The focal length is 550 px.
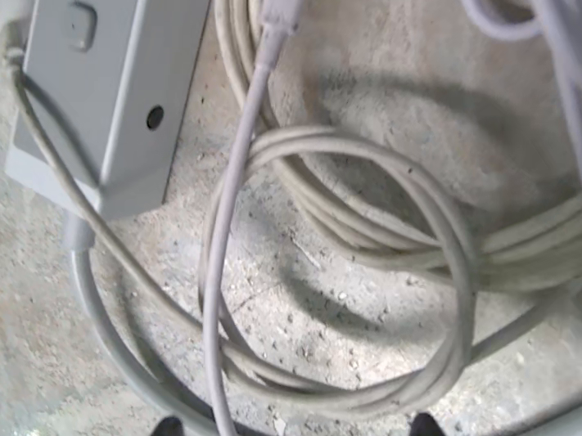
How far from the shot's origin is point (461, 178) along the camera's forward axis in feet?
0.48

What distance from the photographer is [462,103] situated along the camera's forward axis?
143 mm

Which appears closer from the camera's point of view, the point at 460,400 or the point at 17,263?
the point at 460,400

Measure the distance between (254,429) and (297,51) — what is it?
112mm

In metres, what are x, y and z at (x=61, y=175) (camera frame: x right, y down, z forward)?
(-0.068, -0.013, 0.162)

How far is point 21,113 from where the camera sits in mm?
168

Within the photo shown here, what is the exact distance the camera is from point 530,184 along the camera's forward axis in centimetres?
14.0

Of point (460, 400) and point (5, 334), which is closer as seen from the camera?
point (460, 400)

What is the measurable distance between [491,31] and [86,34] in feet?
0.36

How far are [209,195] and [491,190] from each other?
0.09 m

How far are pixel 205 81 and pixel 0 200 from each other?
4.27 inches

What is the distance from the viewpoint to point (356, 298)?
16.6 centimetres

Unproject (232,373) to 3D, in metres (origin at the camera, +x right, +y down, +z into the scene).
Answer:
(-0.017, 0.041, 0.171)

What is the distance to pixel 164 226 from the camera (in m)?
0.19

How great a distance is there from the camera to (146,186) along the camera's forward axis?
0.18 m

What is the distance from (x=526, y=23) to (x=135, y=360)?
0.16 meters

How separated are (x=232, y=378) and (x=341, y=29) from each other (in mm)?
101

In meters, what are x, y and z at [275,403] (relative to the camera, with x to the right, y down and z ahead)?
(-0.005, 0.052, 0.182)

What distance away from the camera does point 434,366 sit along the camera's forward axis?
0.14 meters

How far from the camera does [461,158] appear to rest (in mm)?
146
